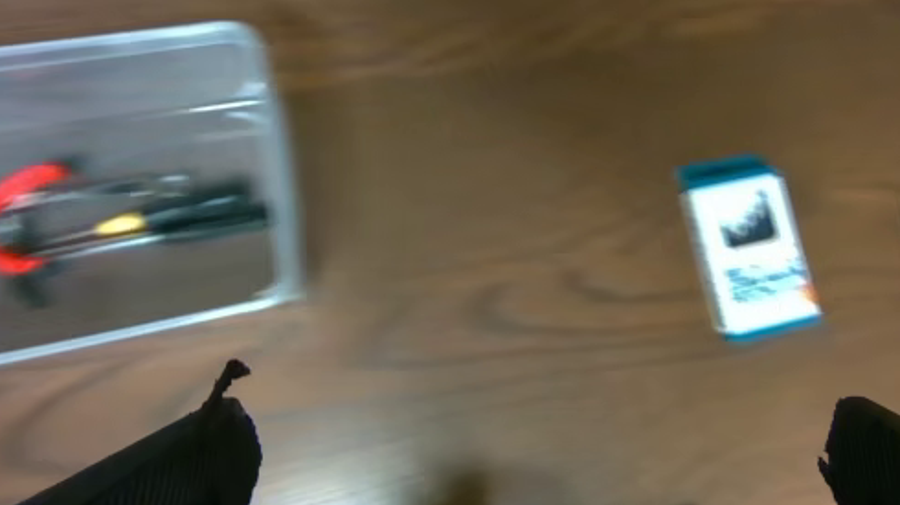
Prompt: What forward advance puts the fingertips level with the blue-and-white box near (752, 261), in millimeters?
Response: 349mm

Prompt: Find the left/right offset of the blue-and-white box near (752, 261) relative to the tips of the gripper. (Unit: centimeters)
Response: right 16.9cm

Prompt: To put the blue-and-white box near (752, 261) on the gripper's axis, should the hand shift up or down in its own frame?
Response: down

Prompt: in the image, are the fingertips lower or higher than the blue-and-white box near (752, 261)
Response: lower

